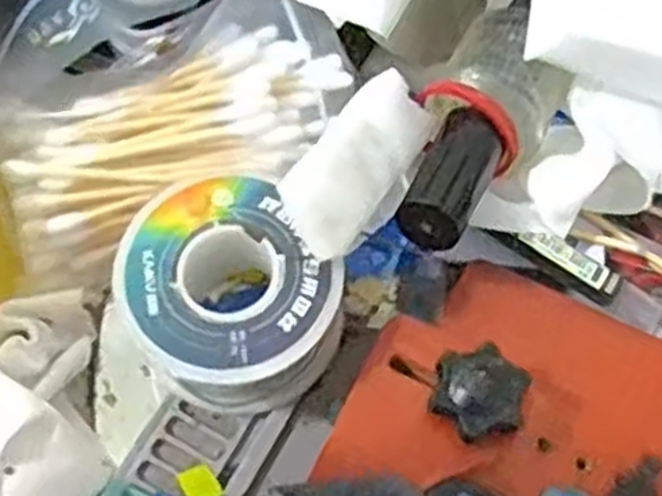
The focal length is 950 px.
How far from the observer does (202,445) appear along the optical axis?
0.24 meters

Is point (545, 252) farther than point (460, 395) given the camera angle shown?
Yes

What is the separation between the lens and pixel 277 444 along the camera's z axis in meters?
0.24

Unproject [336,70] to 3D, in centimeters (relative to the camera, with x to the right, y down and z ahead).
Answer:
(0.1, -4.6, 24.4)

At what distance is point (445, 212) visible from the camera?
0.23 meters

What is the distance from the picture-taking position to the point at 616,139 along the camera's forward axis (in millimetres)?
260

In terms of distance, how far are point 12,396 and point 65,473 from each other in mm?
25

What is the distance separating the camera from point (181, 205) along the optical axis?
0.23 m

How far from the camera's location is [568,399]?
23.8 centimetres

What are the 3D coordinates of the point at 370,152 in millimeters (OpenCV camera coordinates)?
(9, -23, 227)

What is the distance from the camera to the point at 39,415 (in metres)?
0.22

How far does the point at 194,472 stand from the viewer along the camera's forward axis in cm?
23.4

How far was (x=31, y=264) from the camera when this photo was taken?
24.8cm

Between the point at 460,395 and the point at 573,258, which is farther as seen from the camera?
the point at 573,258

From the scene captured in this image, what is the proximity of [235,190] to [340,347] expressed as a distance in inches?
1.97

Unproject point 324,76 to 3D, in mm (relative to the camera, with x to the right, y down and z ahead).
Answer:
(-2, -44, 244)

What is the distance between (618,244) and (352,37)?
0.300 ft

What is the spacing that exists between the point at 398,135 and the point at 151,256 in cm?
6.8

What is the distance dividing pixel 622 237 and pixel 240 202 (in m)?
0.11

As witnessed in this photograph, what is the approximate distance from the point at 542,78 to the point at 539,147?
0.72 inches
